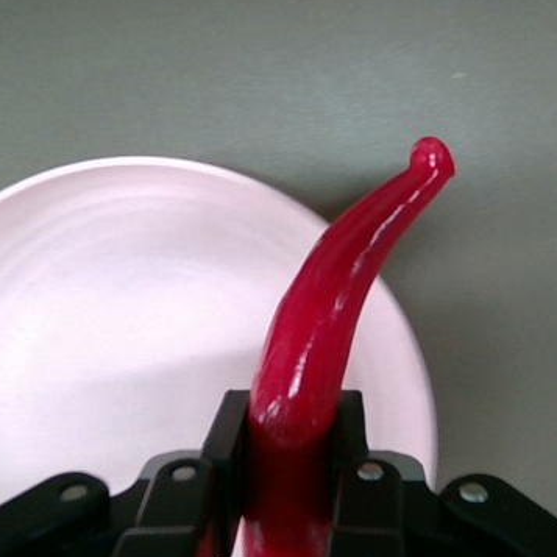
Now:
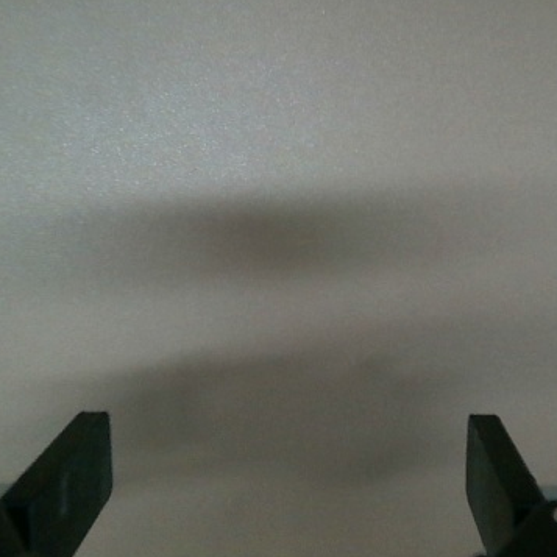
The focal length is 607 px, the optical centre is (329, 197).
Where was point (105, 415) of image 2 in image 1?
on the gripper
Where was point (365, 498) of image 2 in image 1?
out of view
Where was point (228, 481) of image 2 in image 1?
out of view
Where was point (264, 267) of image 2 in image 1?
out of view
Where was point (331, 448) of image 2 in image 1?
out of view
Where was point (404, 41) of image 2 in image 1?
out of view
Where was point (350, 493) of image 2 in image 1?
out of view
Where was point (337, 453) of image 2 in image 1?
out of view
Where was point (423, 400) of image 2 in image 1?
out of view
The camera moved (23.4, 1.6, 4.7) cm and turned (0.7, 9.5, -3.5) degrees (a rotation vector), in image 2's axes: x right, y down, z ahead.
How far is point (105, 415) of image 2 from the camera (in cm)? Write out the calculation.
Same point in image 1: it moves with the camera, so can't triangulate
Depth by eye ~ 14.7 cm
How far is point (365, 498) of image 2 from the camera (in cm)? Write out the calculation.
Same point in image 1: out of view, so can't triangulate
Depth by eye ~ 23.3 cm
